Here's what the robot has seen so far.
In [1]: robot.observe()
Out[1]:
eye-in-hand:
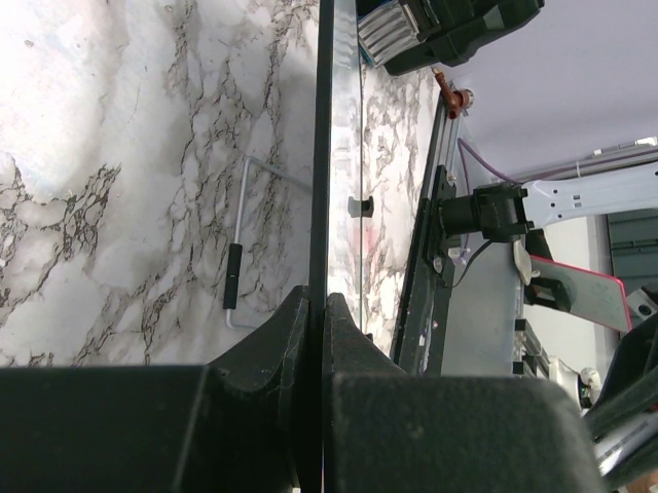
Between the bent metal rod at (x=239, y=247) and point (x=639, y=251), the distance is 258.0 centimeters.
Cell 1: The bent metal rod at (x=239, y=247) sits 33.7 centimeters from the camera.
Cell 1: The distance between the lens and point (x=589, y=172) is 88.7 centimeters.
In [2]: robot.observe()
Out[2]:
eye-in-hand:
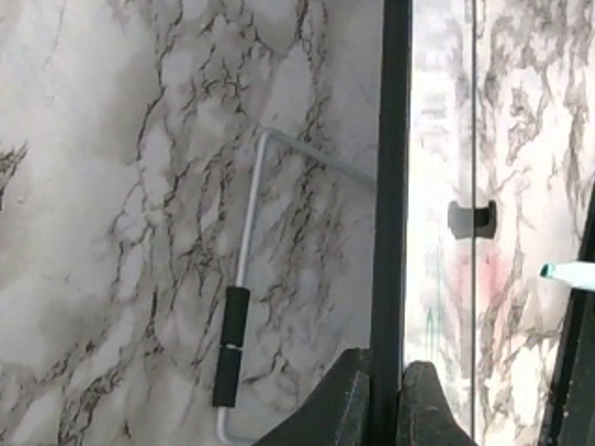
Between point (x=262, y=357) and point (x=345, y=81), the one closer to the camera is point (x=262, y=357).
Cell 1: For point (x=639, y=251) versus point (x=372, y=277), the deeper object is point (x=639, y=251).
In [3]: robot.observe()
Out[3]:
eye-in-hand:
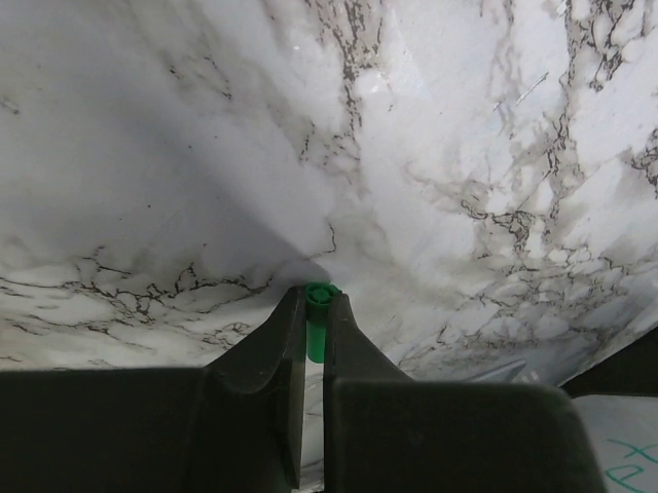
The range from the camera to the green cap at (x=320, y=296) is 14.2 centimeters.
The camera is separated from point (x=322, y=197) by 12.0 centimeters.
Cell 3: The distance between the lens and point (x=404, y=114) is 10.9 centimeters.
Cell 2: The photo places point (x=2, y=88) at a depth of 29.1 centimeters.
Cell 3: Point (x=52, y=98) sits 7.4 centimeters from the camera.
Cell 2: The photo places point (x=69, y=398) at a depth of 28.3 centimeters.
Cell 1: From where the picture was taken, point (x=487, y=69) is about 76.9 centimeters away.
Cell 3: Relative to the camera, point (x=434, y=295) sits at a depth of 19.5 centimeters.
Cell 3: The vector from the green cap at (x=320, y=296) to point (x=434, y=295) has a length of 7.5 centimeters.
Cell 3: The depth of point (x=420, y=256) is 16.5 centimeters.
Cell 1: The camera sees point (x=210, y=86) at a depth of 33.3 centimeters.
